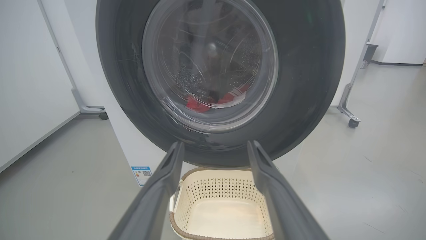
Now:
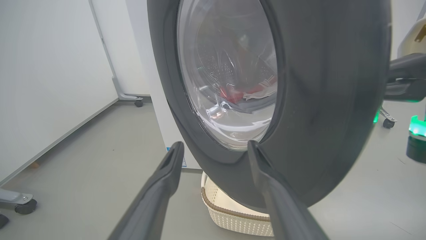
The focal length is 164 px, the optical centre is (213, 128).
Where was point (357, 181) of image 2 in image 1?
[330, 183]
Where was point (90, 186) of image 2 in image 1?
[43, 218]
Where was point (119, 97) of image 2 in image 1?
[80, 110]
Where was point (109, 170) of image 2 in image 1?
[67, 196]
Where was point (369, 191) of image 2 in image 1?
[341, 193]
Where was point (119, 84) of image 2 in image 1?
[80, 96]
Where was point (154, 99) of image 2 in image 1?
[111, 115]
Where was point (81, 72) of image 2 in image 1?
[32, 85]
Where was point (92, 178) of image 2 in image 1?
[46, 208]
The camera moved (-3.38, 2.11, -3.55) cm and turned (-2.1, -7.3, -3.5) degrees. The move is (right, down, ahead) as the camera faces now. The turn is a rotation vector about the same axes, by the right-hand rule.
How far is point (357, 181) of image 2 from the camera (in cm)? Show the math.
Match in image 1: (330, 183)
Lens distortion: too large to triangulate
Depth by eye ≈ 62.6 cm
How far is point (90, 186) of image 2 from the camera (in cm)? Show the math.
Match in image 1: (43, 218)
Lens distortion: too large to triangulate
Depth by eye ≈ 64.5 cm
